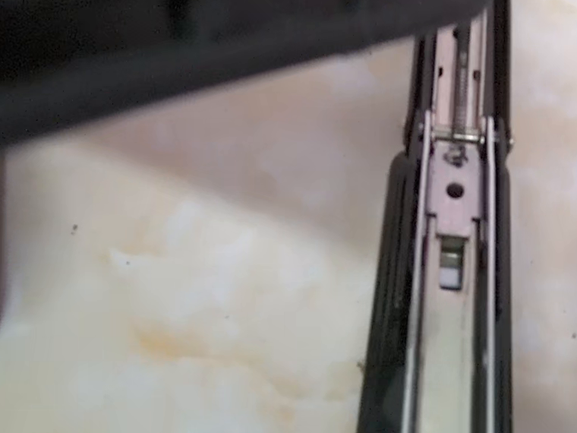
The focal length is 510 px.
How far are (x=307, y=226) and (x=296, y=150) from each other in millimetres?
22

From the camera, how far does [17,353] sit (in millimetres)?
140

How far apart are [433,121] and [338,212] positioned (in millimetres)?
37

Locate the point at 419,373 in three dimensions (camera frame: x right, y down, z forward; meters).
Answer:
(0.023, 0.027, 0.088)

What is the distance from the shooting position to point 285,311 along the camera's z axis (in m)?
0.13

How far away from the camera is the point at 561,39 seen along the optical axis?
0.15 m

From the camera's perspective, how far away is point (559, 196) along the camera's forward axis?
0.13 metres

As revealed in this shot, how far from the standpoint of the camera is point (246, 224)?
14.2cm

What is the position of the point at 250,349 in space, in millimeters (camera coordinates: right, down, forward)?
(-8, 30, 127)

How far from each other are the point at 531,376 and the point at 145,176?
0.11 meters

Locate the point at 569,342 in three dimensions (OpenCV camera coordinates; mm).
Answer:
(67, 28, 109)

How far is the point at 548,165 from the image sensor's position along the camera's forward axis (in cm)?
13.0

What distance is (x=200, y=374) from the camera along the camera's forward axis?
0.419 feet

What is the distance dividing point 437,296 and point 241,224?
6.3 centimetres

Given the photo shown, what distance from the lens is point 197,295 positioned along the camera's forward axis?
13.6cm

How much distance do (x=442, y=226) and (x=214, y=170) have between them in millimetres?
72

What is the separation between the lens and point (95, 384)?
0.433 feet
